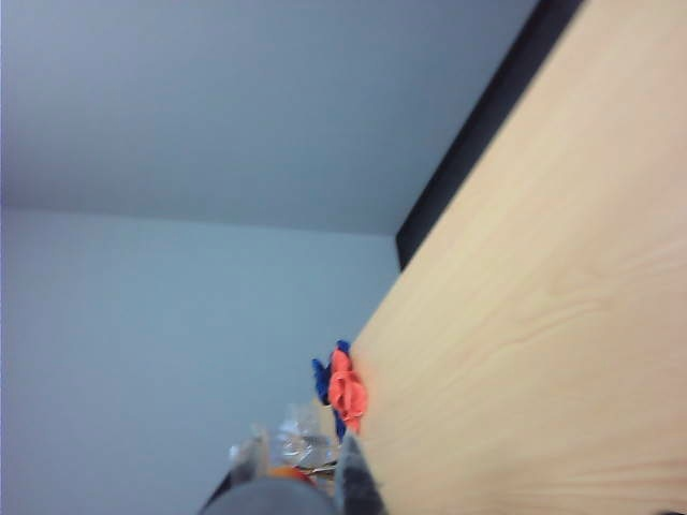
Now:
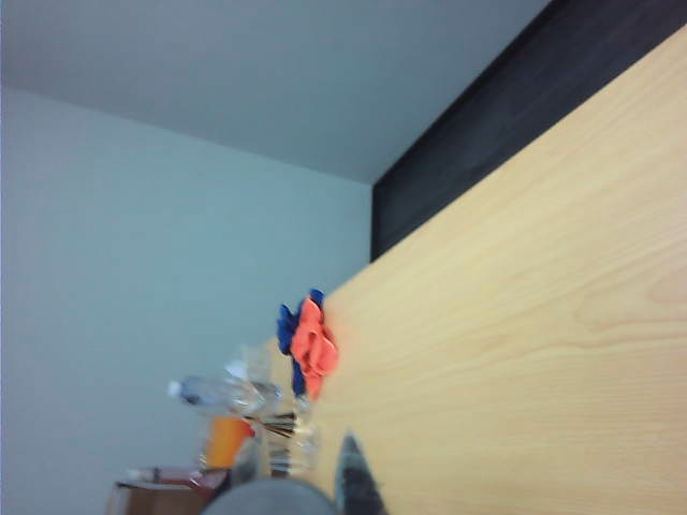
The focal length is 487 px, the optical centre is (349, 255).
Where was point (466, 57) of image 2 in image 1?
[452, 105]
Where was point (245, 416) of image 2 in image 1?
[298, 467]
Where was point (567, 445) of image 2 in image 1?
[523, 424]
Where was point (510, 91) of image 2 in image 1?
[499, 126]
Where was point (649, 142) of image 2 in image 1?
[531, 173]
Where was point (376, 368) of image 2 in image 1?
[394, 398]
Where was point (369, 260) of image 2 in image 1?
hidden
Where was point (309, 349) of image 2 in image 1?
[342, 394]
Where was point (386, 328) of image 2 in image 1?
[397, 361]
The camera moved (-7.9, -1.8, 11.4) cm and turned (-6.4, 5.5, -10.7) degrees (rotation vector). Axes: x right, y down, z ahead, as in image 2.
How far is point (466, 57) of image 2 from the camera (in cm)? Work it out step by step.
Same point in image 1: (452, 105)
Lens distortion: small
With the camera's turn undone = (452, 105) rotated by (6.4, -5.5, 10.7) degrees = (439, 65)
Shift in x = 439 − 466 = -27 px
Pixels from centre = 439 − 349 = 90 px
Depth = (focal length × move right − pixels from centre × move ahead) ÷ shift = (487 × (-7.9) − 90 × 11.4) ÷ (-27) = (-3847.3 − 1026) ÷ (-27) = -4873.3 ÷ (-27) = 180.5 cm
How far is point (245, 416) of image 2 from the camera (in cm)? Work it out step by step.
Same point in image 1: (298, 467)
Lens distortion: small
With the camera's turn undone = (298, 467) rotated by (6.4, -5.5, 10.7) degrees = (220, 392)
Shift in x = 220 − 245 = -25 px
Pixels from centre = 220 − 349 = -129 px
Depth = (focal length × move right − pixels from centre × move ahead) ÷ shift = (487 × (-7.9) − (-129) × 11.4) ÷ (-25) = (-3847.3 − (-1470.6)) ÷ (-25) = -2376.7 ÷ (-25) = 95.1 cm
